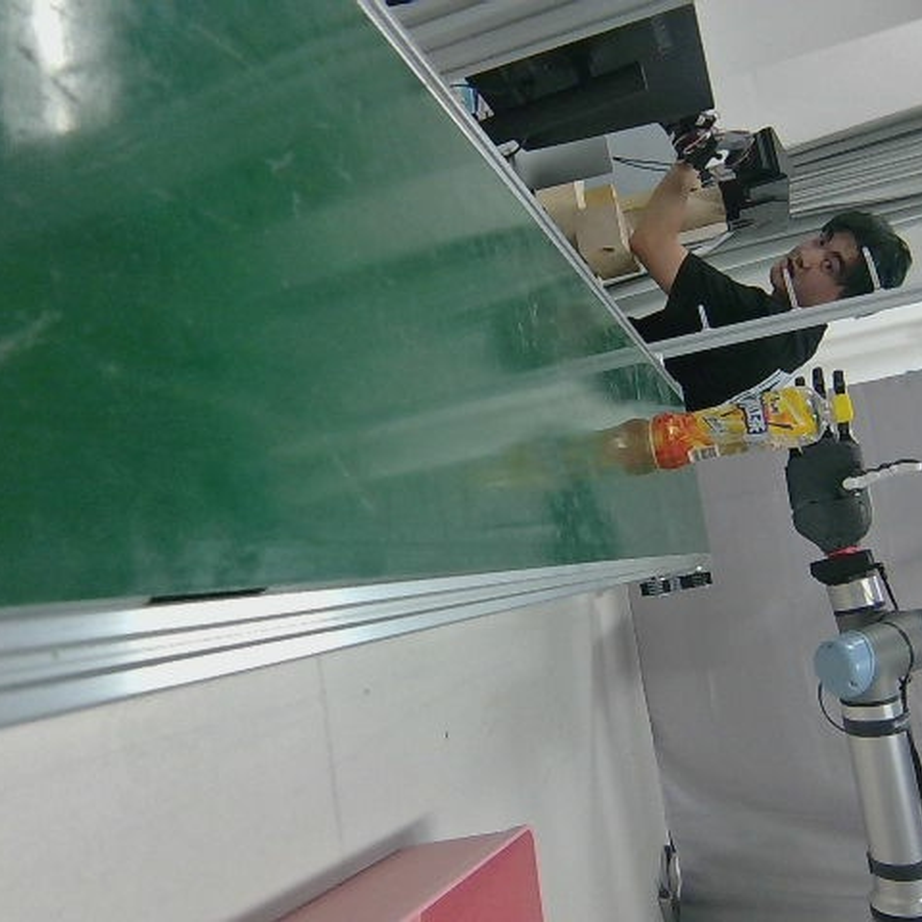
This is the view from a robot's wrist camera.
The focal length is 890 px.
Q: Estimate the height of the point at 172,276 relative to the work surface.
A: approx. 0.0 inches
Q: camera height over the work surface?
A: approx. 5.1 inches
